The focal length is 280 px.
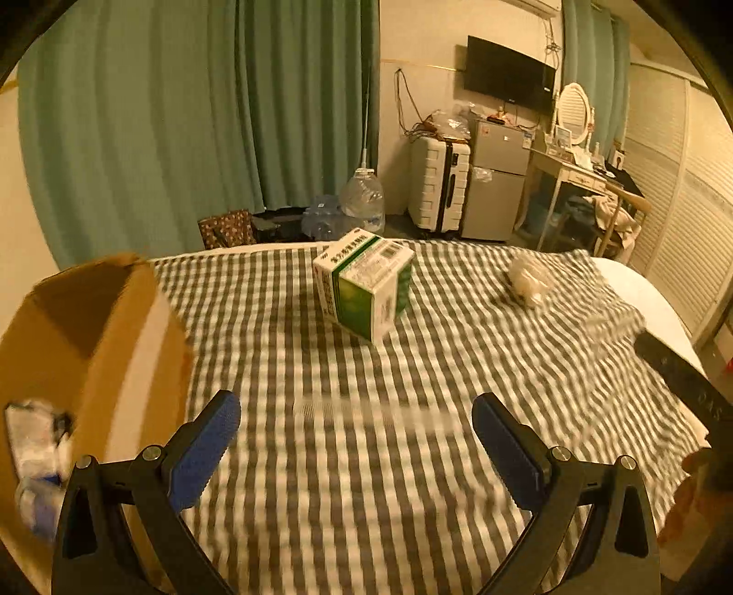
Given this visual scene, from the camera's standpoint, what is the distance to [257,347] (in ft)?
1.036

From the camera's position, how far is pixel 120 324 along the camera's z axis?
0.524 ft

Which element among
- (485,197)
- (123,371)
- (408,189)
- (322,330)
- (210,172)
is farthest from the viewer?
(408,189)

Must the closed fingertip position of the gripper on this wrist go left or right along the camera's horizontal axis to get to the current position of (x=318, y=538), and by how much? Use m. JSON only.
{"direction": "left", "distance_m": 0.030}

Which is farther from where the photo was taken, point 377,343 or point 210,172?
point 210,172

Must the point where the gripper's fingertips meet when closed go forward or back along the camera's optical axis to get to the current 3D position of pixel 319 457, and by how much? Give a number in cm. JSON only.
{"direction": "forward", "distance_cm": 10.0}

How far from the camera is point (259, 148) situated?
1616 mm

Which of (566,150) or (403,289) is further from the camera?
(566,150)

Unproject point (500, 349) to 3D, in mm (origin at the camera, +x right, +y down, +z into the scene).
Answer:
(177, 46, 312)

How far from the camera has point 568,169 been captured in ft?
4.024

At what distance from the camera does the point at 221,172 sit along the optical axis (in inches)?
54.58

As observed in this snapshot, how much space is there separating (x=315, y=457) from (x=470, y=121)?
1.778 m

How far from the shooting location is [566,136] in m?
1.300

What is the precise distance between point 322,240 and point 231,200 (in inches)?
26.84

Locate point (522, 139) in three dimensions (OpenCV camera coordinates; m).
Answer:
(0.987, -1.021, 1.218)

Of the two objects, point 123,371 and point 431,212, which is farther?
point 431,212

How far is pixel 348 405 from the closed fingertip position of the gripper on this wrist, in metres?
0.150

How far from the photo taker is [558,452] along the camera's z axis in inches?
2.48

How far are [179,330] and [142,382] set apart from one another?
97 mm

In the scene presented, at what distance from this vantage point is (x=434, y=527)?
18.1 centimetres

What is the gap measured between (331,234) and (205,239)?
0.704m

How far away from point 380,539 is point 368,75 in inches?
80.41

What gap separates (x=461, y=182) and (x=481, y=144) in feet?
0.887

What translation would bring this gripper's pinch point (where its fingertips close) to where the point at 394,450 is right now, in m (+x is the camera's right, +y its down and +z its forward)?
(0.035, 0.091, 0.105)

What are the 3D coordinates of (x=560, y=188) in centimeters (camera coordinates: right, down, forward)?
(131.7, -79.9, 133.8)

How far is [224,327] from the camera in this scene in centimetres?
33.6

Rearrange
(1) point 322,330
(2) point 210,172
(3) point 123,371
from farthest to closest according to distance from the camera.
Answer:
(2) point 210,172 → (1) point 322,330 → (3) point 123,371
